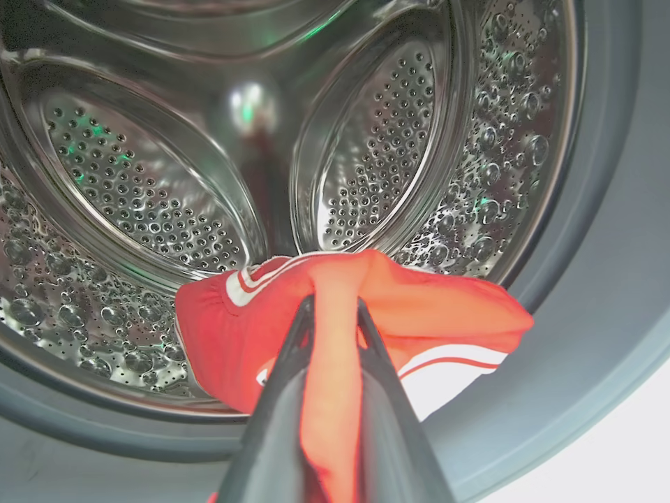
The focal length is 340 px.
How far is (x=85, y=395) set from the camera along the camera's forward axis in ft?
0.51

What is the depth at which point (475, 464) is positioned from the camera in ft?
0.62

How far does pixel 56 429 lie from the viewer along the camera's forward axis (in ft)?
0.46

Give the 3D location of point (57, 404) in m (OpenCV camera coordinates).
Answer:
(-0.126, 0.070, 0.145)

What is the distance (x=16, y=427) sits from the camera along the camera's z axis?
13.0cm

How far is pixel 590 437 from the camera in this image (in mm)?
187

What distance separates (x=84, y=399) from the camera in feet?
0.51

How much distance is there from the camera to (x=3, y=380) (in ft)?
0.45

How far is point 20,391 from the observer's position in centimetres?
13.9

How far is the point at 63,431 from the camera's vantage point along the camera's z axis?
140 mm
